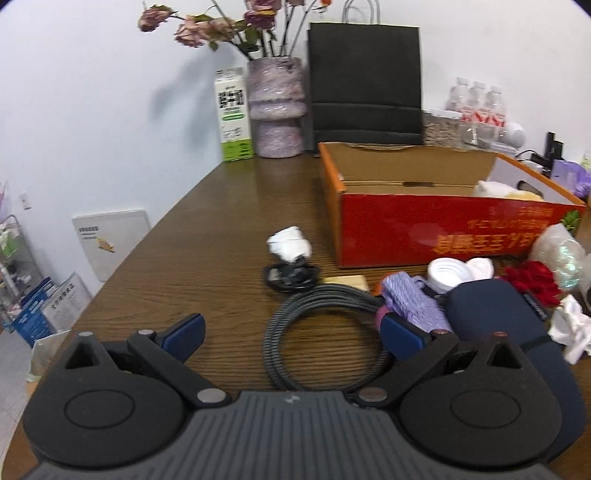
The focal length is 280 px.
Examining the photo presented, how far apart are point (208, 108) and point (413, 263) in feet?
2.255

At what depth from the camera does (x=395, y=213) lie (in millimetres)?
210

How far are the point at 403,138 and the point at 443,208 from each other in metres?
0.448

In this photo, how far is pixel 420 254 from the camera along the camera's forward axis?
0.232 meters

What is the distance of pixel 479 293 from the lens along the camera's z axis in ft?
0.513

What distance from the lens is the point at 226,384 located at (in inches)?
6.09

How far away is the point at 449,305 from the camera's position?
0.525 ft

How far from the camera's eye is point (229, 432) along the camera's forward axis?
4.6 centimetres

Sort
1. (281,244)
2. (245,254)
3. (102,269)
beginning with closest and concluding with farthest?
(281,244), (245,254), (102,269)

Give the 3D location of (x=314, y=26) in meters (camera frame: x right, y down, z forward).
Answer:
(0.047, -0.491, 0.468)

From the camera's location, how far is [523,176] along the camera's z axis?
31.5cm

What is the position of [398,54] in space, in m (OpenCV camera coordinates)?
(0.235, -0.430, 0.472)

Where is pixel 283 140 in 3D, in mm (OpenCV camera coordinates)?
(-24, -248, 609)

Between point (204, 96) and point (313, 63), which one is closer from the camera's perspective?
point (313, 63)

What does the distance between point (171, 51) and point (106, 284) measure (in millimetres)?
699

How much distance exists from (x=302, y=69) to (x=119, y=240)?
88.3cm

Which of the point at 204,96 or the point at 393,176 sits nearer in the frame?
the point at 393,176

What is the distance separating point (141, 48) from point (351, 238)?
2.774ft

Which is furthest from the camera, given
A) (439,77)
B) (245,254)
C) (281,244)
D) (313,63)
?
(439,77)

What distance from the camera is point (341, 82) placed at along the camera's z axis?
0.529 m

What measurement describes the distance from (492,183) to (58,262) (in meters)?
1.683

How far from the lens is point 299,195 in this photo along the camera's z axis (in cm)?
41.4

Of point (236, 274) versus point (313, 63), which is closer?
point (236, 274)
